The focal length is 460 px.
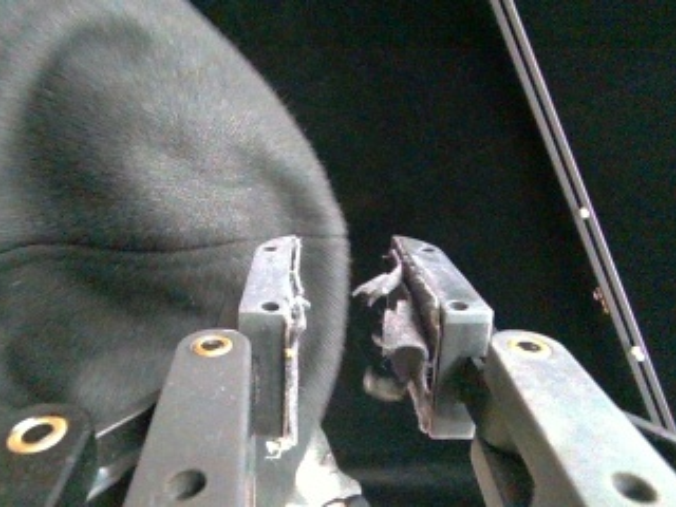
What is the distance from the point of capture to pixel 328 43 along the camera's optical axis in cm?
100.4

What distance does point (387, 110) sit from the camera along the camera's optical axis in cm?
101.8

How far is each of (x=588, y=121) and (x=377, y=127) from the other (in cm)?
41.5

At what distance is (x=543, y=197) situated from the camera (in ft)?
3.215

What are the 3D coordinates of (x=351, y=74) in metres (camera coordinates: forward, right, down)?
(1.014, 0.028, -0.394)

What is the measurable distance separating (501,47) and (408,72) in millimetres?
184

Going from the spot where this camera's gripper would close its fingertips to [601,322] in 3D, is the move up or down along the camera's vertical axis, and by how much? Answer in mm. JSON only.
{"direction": "down", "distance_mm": 140}

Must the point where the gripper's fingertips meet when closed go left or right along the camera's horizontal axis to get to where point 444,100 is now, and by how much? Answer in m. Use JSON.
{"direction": "right", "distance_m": 0.221}

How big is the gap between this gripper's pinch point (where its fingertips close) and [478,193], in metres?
0.961

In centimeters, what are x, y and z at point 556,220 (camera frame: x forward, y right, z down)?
(98.6, 45.3, -6.8)

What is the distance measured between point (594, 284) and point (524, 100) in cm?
41.1

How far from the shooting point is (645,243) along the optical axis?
0.957 metres

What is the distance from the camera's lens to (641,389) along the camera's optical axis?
102.3 cm

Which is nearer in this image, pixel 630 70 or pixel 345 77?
pixel 630 70

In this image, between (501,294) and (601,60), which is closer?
(601,60)

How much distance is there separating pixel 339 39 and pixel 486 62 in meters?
0.313

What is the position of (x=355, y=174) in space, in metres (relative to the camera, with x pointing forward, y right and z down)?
(1.079, 0.040, -0.185)

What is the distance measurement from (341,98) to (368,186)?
0.687ft

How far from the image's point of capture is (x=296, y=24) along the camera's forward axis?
3.296 ft

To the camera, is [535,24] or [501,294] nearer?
[535,24]

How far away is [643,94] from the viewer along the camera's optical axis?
88.7cm

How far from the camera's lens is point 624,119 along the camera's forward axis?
905 mm

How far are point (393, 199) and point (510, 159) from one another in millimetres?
257

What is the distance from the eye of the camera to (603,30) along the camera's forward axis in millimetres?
874

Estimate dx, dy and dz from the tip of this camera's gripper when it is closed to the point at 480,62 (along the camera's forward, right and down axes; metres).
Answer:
(0.828, 0.283, -0.393)
